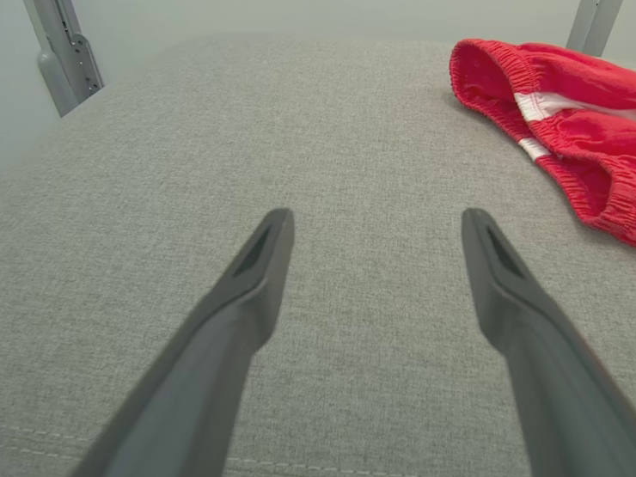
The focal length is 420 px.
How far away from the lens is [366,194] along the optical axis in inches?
10.17

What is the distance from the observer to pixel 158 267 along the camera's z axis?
0.23 m

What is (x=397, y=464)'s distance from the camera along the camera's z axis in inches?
7.10

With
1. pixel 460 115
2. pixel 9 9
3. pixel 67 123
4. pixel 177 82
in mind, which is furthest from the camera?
pixel 9 9

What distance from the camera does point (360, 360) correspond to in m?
0.20

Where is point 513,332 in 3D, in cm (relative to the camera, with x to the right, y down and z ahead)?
(3.4, 1.6, 7.1)

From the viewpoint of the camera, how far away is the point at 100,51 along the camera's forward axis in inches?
34.77

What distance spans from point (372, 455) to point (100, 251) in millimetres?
175

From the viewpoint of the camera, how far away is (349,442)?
0.18 m

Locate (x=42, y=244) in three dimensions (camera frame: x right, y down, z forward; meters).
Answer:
(-0.153, 0.003, 0.248)

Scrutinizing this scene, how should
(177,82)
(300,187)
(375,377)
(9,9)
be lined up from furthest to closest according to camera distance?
(9,9) > (177,82) > (300,187) > (375,377)

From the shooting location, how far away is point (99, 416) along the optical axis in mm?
197

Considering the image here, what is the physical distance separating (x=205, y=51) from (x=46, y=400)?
0.37m

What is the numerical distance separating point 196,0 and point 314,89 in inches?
22.60

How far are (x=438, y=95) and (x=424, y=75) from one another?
0.05 m

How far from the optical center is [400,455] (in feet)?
0.59

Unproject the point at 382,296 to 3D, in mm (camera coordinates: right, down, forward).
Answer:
(33, 29, 214)

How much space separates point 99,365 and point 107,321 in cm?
2.1

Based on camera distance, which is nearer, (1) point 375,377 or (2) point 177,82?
(1) point 375,377

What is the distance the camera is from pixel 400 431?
0.18 metres

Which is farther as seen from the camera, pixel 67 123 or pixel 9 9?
pixel 9 9

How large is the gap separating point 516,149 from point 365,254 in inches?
5.75
